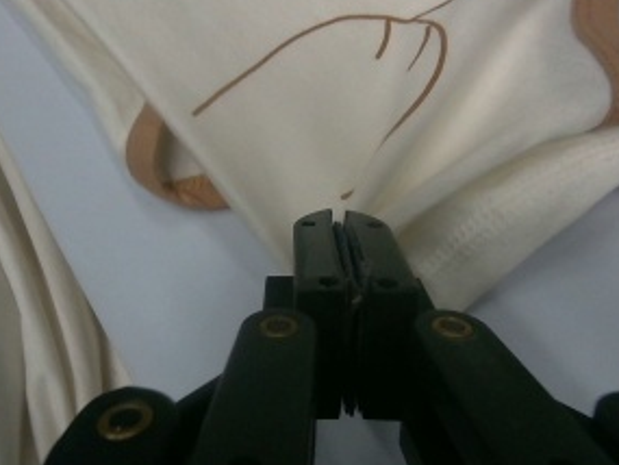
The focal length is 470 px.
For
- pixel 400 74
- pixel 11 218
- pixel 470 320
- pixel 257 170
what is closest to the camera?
pixel 470 320

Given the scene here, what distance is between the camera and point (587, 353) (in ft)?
0.35

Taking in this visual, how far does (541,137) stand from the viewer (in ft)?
0.37

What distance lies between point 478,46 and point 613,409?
10.1cm

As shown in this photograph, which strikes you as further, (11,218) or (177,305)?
(11,218)

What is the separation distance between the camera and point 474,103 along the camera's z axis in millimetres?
117

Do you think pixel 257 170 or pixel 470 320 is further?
pixel 257 170

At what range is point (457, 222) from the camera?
96mm

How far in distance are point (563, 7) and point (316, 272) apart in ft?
0.35

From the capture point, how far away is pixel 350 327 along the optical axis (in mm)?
80

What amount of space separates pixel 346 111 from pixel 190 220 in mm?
52

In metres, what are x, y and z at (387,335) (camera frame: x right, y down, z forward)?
(0.012, 0.017, 0.077)

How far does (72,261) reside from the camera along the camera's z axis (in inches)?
4.77

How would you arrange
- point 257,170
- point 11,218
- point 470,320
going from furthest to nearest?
1. point 11,218
2. point 257,170
3. point 470,320

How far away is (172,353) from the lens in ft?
0.36

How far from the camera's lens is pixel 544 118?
112mm

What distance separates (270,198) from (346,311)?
1.40 inches

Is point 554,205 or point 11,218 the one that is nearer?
point 554,205

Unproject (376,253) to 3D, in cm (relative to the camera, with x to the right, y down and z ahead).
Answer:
(1.2, 0.4, 8.5)

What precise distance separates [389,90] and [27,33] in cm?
11.9

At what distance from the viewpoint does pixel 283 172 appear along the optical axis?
107 mm

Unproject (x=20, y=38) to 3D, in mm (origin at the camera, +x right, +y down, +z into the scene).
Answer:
(-95, -64, 149)
